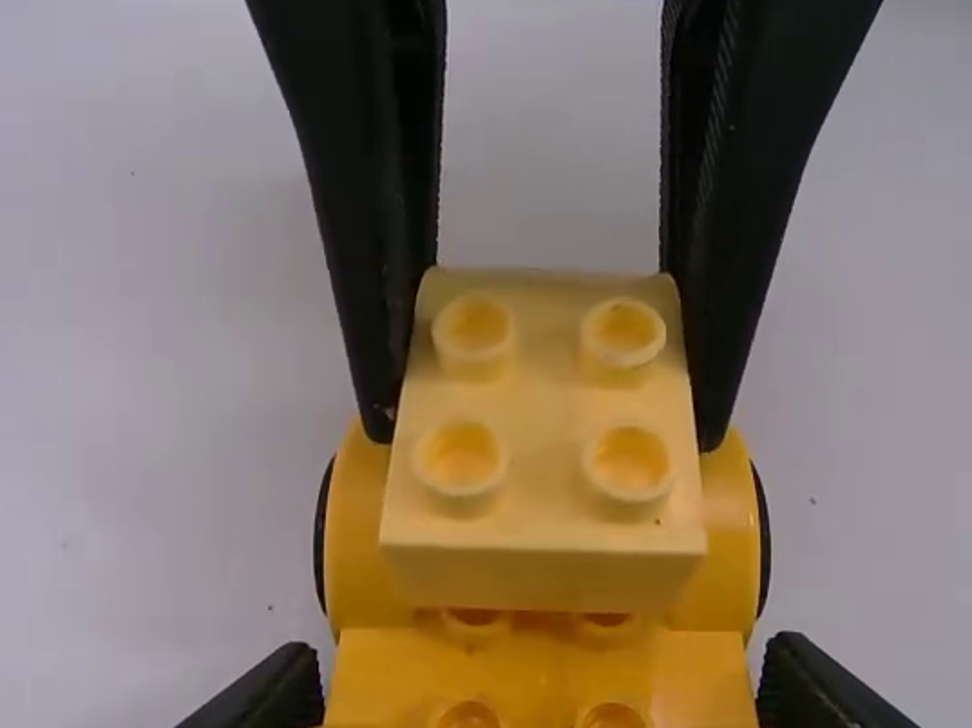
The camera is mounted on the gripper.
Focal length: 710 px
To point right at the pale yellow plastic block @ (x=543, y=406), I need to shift 0 cm to the right and 4 cm up.
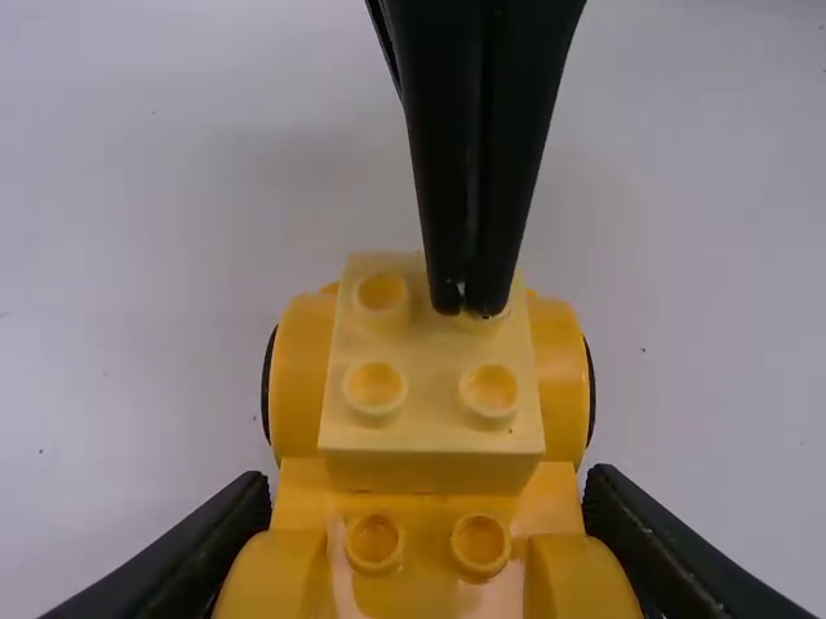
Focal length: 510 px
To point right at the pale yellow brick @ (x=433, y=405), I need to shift 0 cm to the right and 3 cm up.
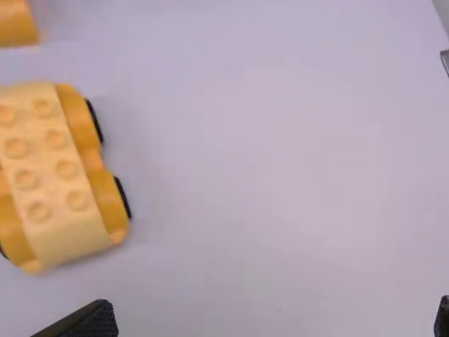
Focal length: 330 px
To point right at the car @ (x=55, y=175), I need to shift 10 cm to the left and 1 cm up.
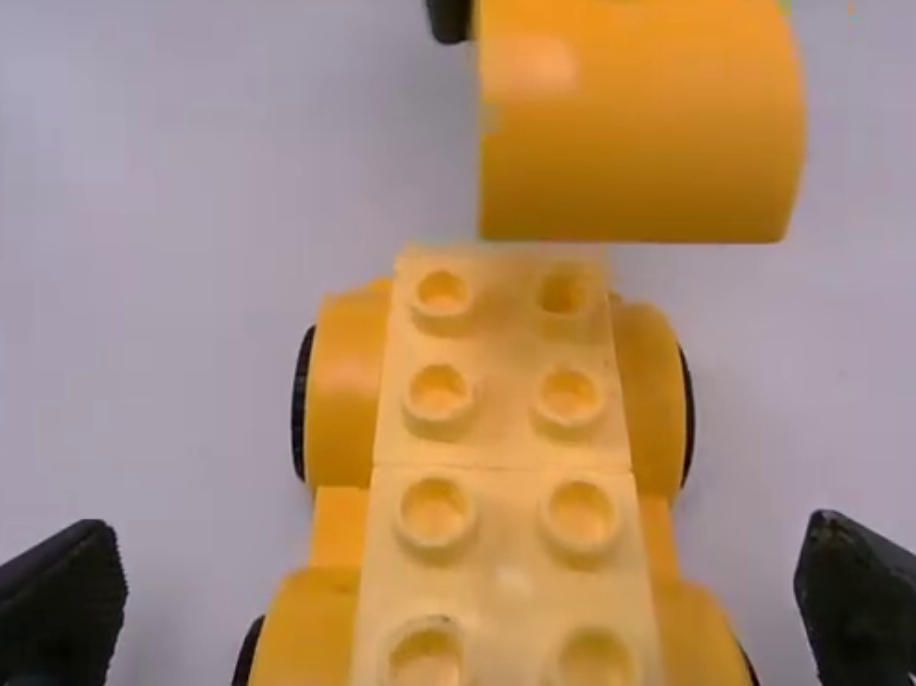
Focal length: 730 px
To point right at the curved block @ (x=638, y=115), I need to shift 2 cm to the right and 6 cm up.
